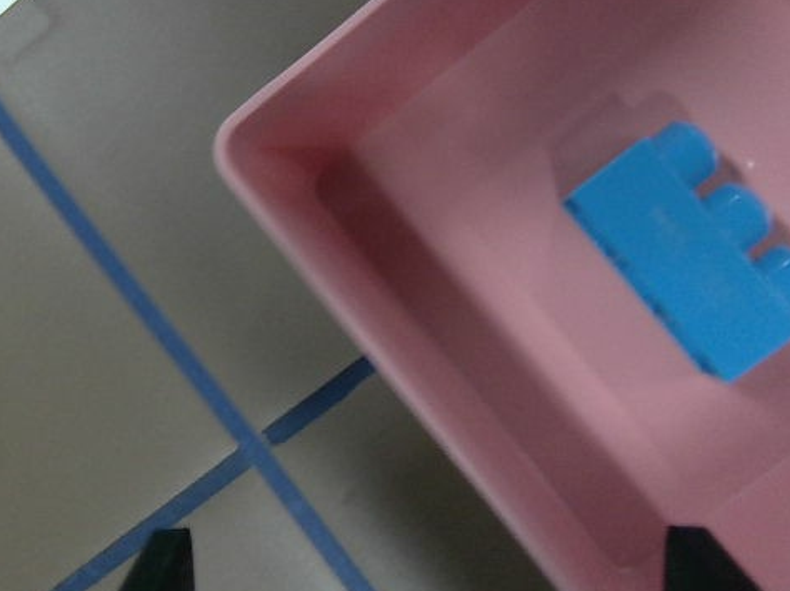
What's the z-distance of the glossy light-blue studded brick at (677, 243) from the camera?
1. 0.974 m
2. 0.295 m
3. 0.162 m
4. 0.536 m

2. 0.295 m

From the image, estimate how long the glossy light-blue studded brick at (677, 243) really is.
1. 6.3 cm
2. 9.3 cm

2. 9.3 cm

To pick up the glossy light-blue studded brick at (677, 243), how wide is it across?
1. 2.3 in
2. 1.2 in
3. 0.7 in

1. 2.3 in

